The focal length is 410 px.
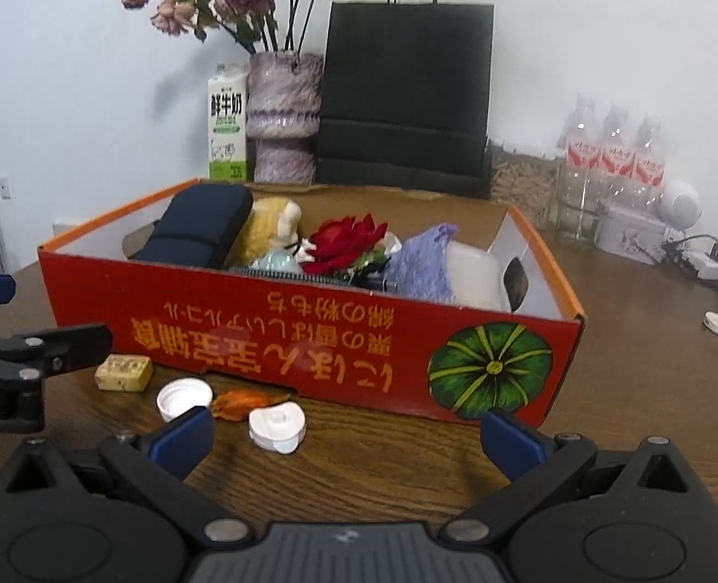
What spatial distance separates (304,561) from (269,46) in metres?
0.692

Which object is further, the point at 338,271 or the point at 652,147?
the point at 652,147

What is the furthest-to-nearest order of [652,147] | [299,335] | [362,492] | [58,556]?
[652,147], [299,335], [362,492], [58,556]

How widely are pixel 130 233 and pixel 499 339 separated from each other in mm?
296

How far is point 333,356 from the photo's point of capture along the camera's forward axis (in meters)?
0.197

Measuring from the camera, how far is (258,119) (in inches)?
24.35

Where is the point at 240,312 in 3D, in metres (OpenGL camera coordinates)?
(-0.058, -0.010, -0.195)

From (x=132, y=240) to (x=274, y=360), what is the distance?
197 millimetres

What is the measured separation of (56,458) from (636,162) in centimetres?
73.4

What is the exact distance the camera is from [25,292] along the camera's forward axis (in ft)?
1.024

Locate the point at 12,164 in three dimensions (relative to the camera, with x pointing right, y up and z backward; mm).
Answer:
(-1246, 485, -1034)

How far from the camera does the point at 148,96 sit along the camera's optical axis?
792 mm

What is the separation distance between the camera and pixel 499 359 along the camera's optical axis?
0.180m

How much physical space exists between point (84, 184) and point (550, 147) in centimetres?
115.9

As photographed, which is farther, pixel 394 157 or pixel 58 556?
pixel 394 157

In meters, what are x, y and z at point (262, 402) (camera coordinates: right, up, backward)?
(-0.049, -0.056, -0.199)

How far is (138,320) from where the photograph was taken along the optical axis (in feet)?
0.702

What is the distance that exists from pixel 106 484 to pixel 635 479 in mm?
111

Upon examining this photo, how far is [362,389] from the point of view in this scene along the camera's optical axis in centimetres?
20.4

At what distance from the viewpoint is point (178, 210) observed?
0.297m

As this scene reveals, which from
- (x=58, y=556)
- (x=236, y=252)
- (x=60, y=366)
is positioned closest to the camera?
(x=58, y=556)

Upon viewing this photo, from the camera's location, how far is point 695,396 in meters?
0.224
